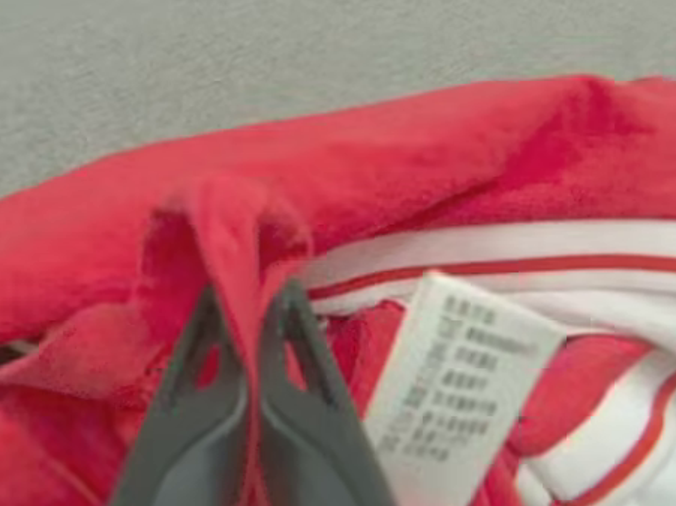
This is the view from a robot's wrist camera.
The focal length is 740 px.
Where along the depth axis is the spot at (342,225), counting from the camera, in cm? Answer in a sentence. That's 16.8 centimetres.
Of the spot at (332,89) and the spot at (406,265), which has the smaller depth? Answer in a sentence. That would be the spot at (406,265).
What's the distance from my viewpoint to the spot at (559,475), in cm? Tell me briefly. Depth: 15.5 centimetres.
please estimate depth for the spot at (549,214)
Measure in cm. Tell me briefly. Maybe 18.2 centimetres.
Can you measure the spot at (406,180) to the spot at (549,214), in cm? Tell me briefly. Roughly 3.6 centimetres in a straight line.
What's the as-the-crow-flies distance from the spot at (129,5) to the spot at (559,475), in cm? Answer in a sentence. I'd say 27.1 centimetres.
